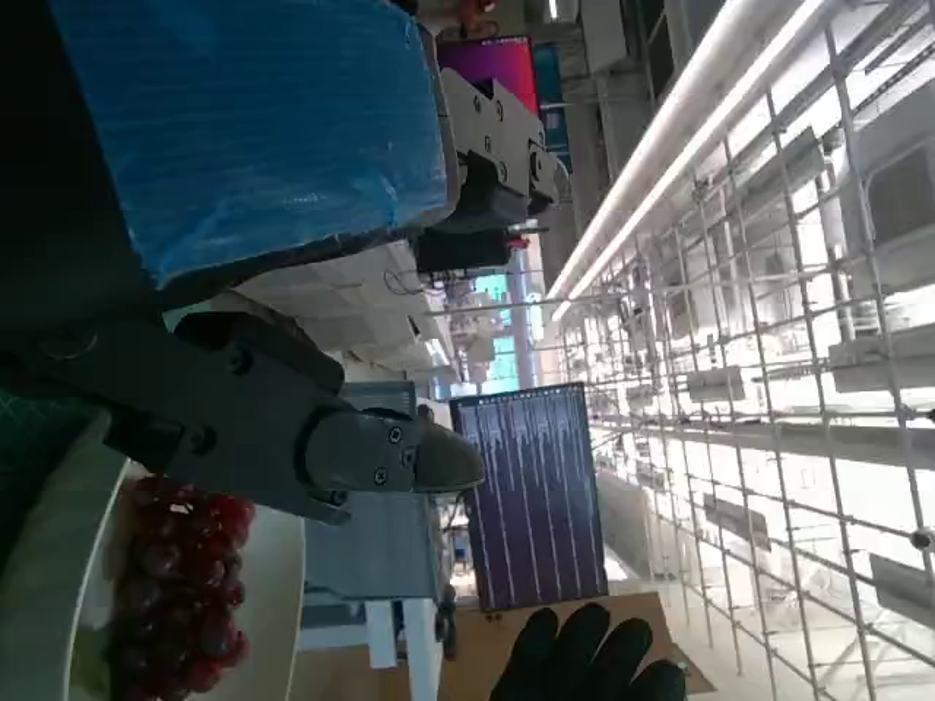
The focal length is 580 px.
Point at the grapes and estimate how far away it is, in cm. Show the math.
Position in the image: (177, 586)
Edges: (116, 587), (243, 594)
Size in the image = √((243 - 116)² + (594 - 587)²) = 127 px
Physical size ≈ 6.2 cm
Depth = focal length × physical size / size in the image = 580 × 6.2 / 127 = 28.3 cm
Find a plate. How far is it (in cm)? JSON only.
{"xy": [44, 586], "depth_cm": 20.3}
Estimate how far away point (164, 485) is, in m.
0.305
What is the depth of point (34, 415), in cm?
25.0
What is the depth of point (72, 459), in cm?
25.1
